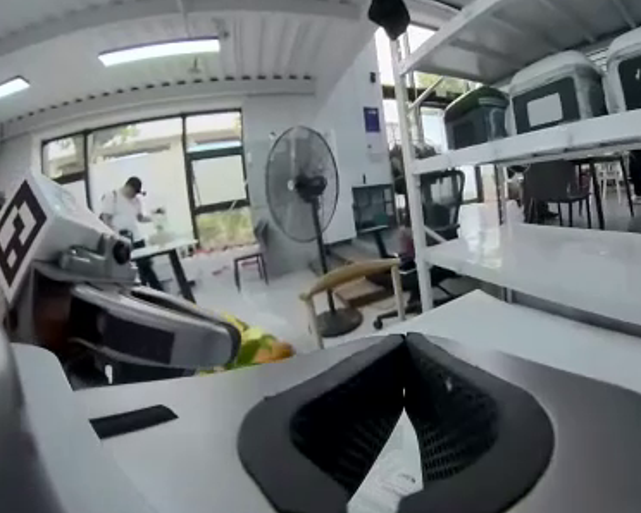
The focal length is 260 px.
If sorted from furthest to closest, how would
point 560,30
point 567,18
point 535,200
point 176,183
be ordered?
point 176,183, point 535,200, point 560,30, point 567,18

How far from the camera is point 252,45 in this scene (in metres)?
2.708

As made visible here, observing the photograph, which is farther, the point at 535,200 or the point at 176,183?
the point at 176,183

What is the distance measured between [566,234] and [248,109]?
173.45 inches

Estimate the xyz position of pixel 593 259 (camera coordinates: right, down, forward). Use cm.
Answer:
(77.8, 4.5, 49.2)

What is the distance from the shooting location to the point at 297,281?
11.148 feet

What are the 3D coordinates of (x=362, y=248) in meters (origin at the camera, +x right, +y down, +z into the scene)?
(0.608, -0.106, 3.808)

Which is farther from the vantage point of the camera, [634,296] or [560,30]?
[560,30]

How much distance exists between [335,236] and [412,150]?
3056 mm

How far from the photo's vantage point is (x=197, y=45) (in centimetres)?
196.2

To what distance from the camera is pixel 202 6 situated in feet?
5.584

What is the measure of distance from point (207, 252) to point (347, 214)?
2.086m

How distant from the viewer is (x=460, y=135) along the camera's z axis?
0.820 meters

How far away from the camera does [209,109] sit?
12.528 feet

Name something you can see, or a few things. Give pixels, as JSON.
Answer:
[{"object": "pack", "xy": [381, 510]}]

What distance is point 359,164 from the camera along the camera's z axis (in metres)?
4.218

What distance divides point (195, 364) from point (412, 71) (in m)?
1.129

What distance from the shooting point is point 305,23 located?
90.17 inches
